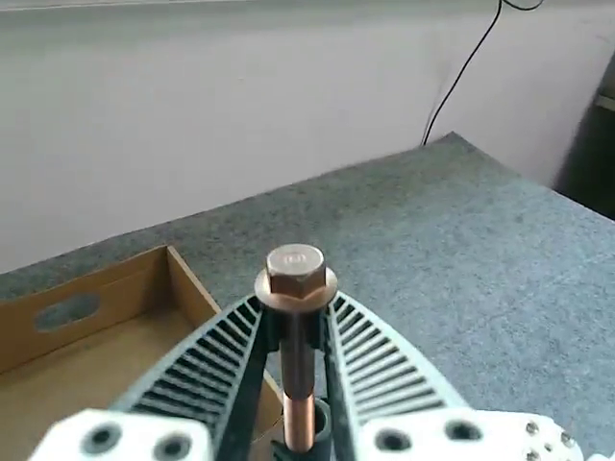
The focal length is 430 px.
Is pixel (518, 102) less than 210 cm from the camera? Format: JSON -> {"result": true}
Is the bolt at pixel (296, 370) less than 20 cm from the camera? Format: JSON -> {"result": true}
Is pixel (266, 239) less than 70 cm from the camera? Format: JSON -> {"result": true}
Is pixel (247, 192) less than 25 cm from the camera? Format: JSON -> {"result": false}
